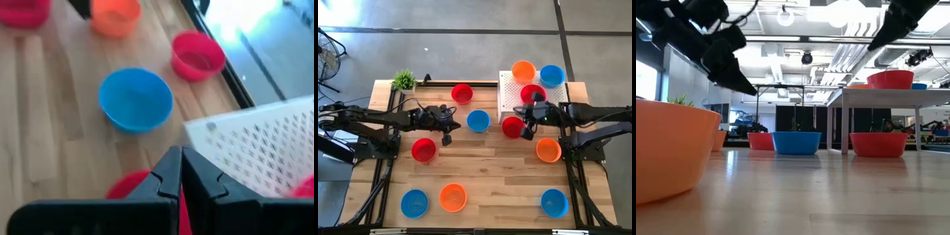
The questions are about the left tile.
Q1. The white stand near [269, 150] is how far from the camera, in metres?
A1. 0.219 m

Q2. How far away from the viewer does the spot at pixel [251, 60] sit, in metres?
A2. 1.989 m

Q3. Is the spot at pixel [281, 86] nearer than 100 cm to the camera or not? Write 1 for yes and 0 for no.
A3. 0

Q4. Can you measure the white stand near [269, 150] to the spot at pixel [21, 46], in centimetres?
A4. 43.7 cm

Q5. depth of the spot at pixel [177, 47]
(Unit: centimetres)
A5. 45.3 cm

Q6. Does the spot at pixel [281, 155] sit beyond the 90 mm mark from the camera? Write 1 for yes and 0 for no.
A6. 1

